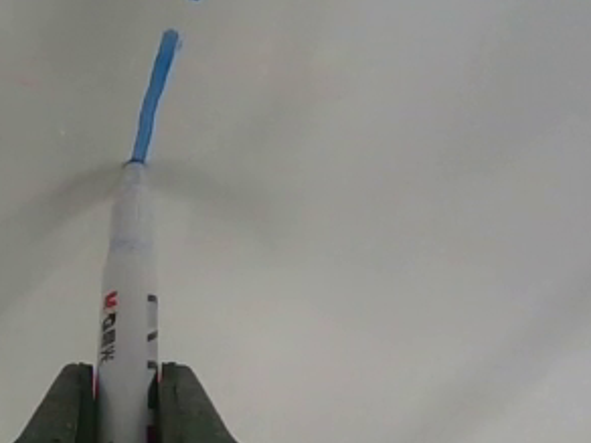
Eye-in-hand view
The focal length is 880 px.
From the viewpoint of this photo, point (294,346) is 21.7 cm away.
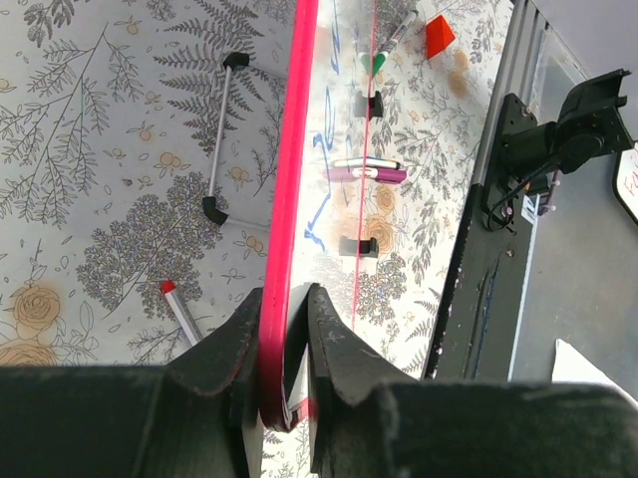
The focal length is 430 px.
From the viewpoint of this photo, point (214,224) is 34.7 cm away.
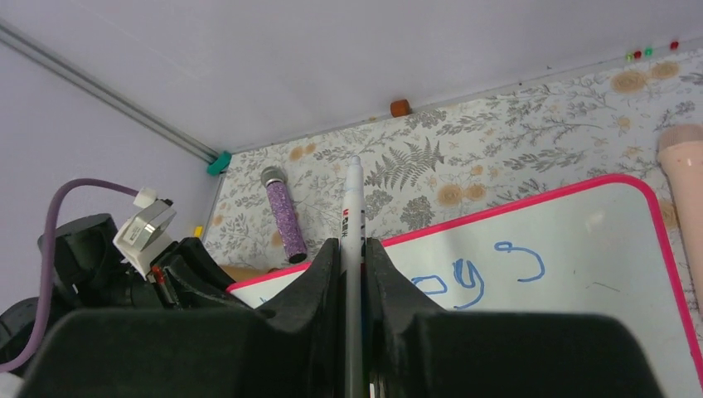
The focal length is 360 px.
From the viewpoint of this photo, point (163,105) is 80.9 cm away.
